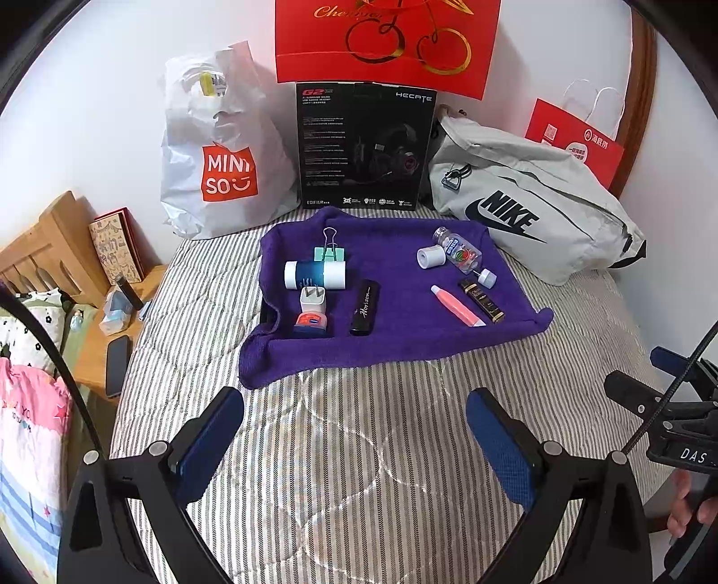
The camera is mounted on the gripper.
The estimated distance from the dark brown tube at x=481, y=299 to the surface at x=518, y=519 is twenty-eight centimetres.
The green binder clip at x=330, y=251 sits thirty-seven centimetres from the camera.
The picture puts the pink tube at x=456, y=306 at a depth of thirty-three centimetres.
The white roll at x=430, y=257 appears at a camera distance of thirty-six centimetres.
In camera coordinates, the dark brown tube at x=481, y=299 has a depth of thirty-four centimetres.
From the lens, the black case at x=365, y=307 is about thirty-two centimetres away.
